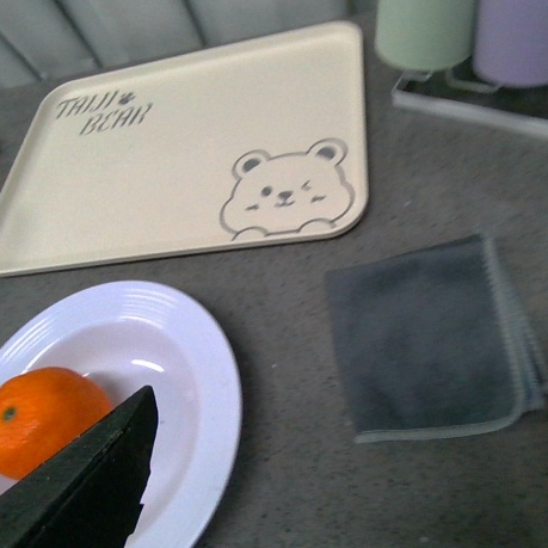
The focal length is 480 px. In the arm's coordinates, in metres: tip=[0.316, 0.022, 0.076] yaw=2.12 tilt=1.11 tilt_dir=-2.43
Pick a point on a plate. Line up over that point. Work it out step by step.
Plate: at (131, 334)
Where the gripper would land: (425, 518)
Error right in the image: about -0.198 m
Error up in the image: about 0.126 m
Image right, in the arm's axes = (cos(yaw), sin(yaw)) = (cos(2.12), sin(2.12)) = (-0.522, 0.853)
Image up, in the arm's axes = (-sin(yaw), cos(yaw)) = (-0.853, -0.522)
Move = error right * image right + error up * image up = -0.198 * (-0.522, 0.853) + 0.126 * (-0.853, -0.522) = (-0.004, -0.235) m
Goal = tip + move = (0.316, 0.022) + (-0.004, -0.235) = (0.312, -0.213) m
Length of the move = sqrt((-0.004)^2 + (-0.235)^2) = 0.235 m
Lined up to begin with (within 0.02 m)? 0.235 >= 0.02, so no
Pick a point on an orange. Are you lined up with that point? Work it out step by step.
Orange: at (44, 406)
Where the gripper would land: (425, 518)
Error right in the image: about -0.214 m
Error up in the image: about 0.057 m
Image right, in the arm's axes = (cos(yaw), sin(yaw)) = (cos(2.12), sin(2.12)) = (-0.522, 0.853)
Image up, in the arm's axes = (-sin(yaw), cos(yaw)) = (-0.853, -0.522)
Move = error right * image right + error up * image up = -0.214 * (-0.522, 0.853) + 0.057 * (-0.853, -0.522) = (0.063, -0.212) m
Goal = tip + move = (0.316, 0.022) + (0.063, -0.212) = (0.379, -0.190) m
Length of the move = sqrt(0.063^2 + (-0.212)^2) = 0.221 m
Lined up (within 0.02 m)? 0.221 >= 0.02, so no
